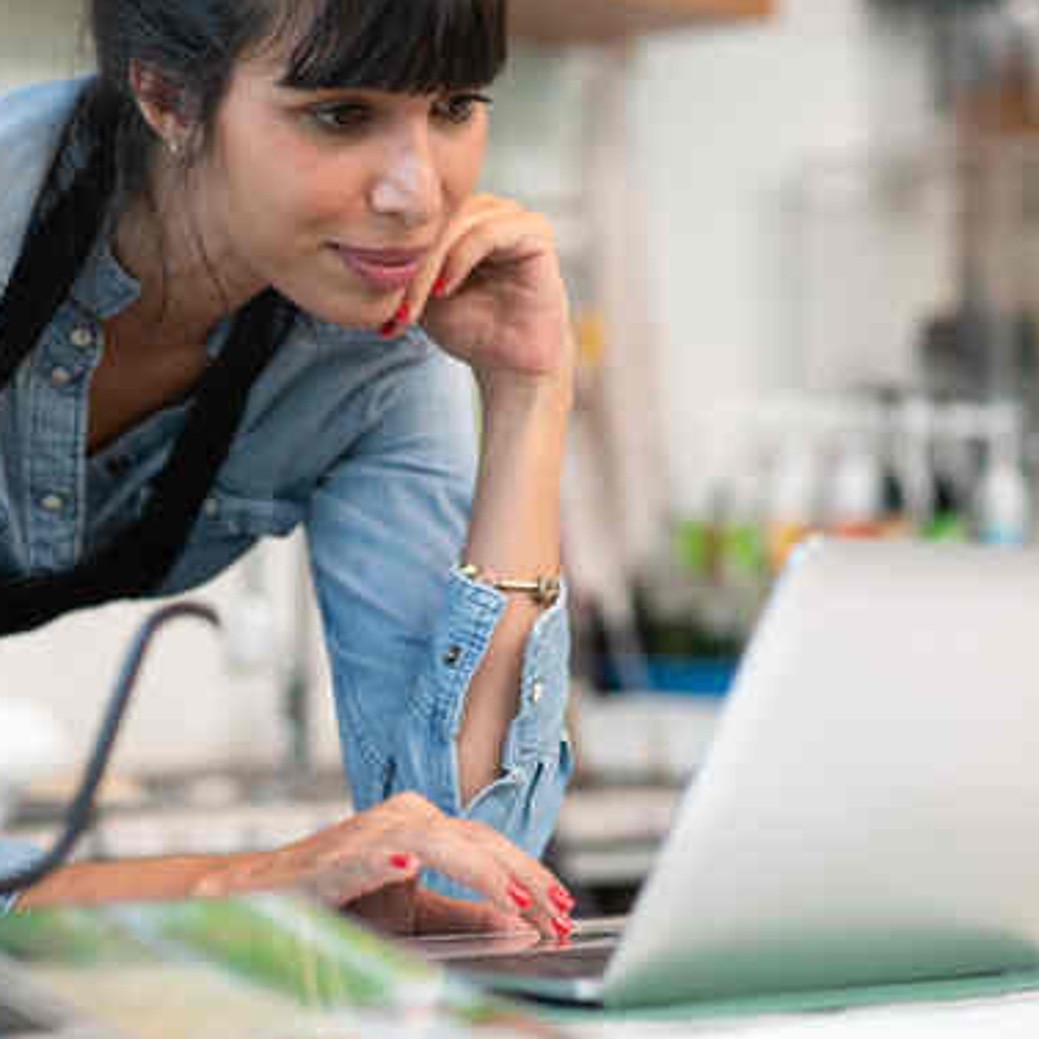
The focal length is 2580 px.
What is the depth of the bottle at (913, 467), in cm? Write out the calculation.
Opposite edges: (912, 393), (914, 524)
Physical span ≈ 17.5 cm
Span in pixels = √((914 − 912)² + (524 − 393)²) = 131 px
Distance from the camera = focal length × physical span / span in pixels = 2580 × 17.5 / 131 = 344.7 cm
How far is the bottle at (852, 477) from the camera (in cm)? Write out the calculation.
Opposite edges: (852, 415), (852, 530)
Physical span ≈ 14.9 cm
Span in pixels = 530 − 415 = 115 px
Distance from the camera = focal length × physical span / span in pixels = 2580 × 14.9 / 115 = 334.3 cm
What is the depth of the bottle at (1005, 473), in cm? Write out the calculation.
Opposite edges: (1002, 401), (1001, 544)
Physical span ≈ 18.8 cm
Span in pixels = √((1002 − 1001)² + (544 − 401)²) = 143 px
Distance from the camera = focal length × physical span / span in pixels = 2580 × 18.8 / 143 = 339.2 cm
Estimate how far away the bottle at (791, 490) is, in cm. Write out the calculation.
Opposite edges: (799, 408), (782, 566)
Physical span ≈ 20.4 cm
Span in pixels = √((799 − 782)² + (566 − 408)²) = 159 px
Distance from the camera = focal length × physical span / span in pixels = 2580 × 20.4 / 159 = 331.0 cm
